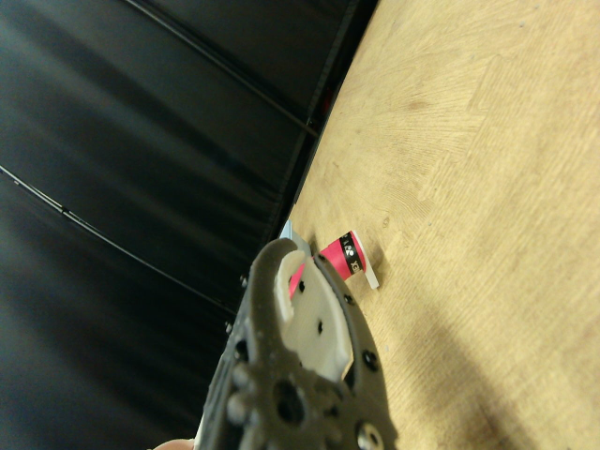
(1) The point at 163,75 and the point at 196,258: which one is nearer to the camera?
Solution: The point at 163,75.
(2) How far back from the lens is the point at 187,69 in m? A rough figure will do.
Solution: Roughly 0.70 m.
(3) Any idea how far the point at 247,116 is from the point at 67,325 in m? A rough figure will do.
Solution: Roughly 0.77 m.
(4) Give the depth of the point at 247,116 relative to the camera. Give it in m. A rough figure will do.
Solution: Roughly 0.74 m.
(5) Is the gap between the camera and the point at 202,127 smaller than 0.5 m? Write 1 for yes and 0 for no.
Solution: 0
